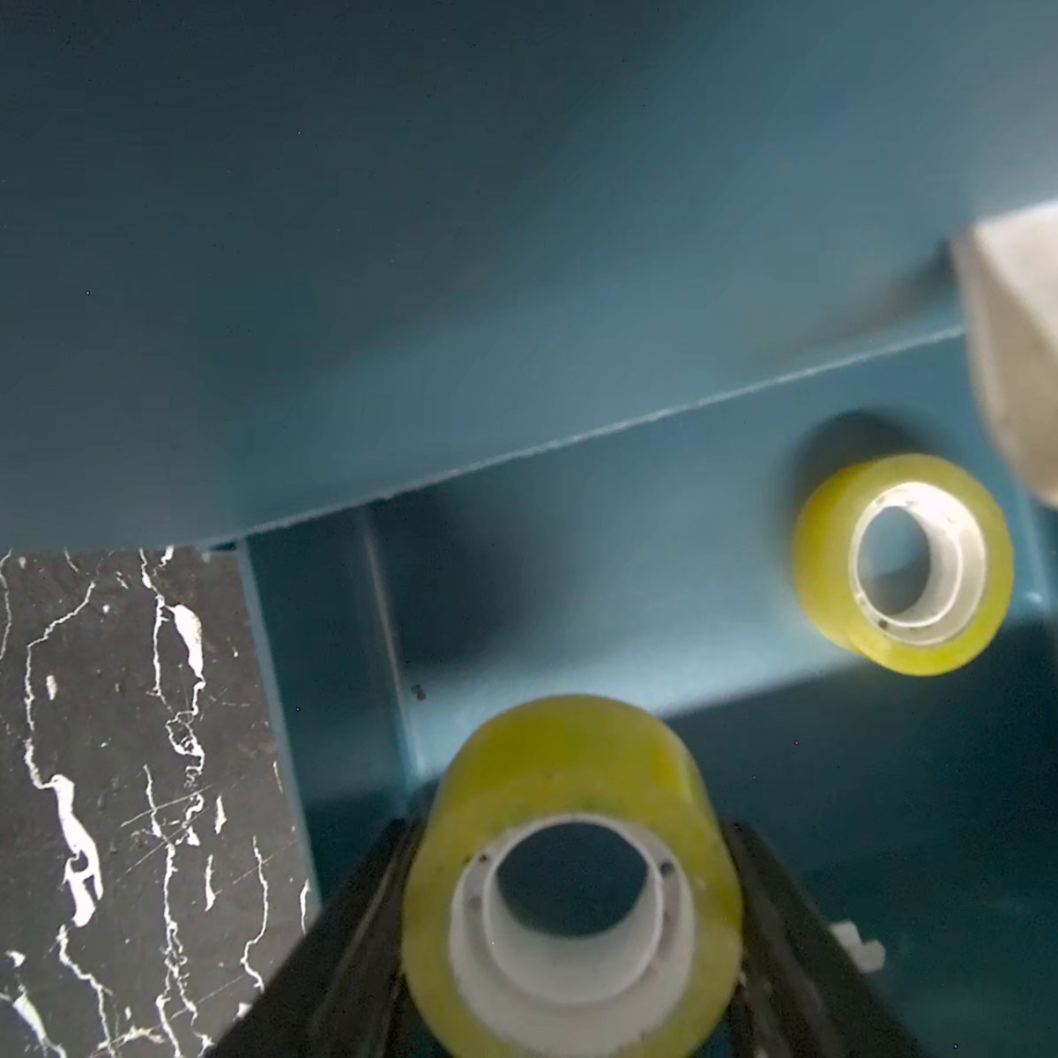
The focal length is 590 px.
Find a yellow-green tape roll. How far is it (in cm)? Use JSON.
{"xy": [631, 989], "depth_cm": 7.9}
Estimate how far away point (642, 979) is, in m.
0.08
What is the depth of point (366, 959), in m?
0.07
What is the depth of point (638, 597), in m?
0.16
